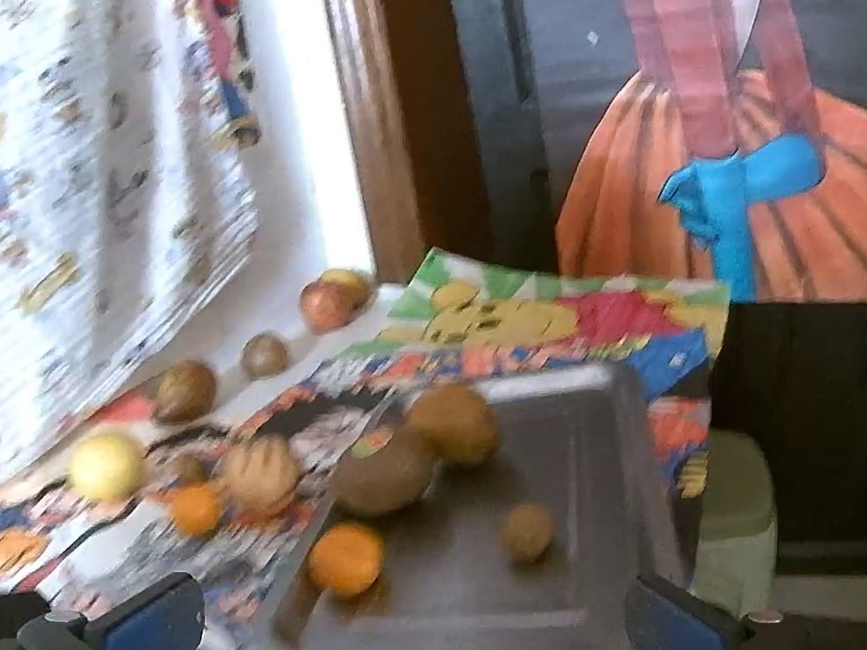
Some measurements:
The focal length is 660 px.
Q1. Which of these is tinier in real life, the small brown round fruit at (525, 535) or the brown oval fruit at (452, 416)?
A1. The small brown round fruit.

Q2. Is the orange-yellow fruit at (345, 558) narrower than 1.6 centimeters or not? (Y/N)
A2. N.

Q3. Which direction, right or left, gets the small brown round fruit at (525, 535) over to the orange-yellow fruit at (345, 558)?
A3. Left.

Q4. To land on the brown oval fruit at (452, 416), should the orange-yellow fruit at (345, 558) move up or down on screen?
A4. Up.

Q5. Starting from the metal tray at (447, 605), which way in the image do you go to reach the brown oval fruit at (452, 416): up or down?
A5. Up.

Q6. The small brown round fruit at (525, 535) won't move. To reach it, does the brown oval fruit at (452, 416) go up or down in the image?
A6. Down.

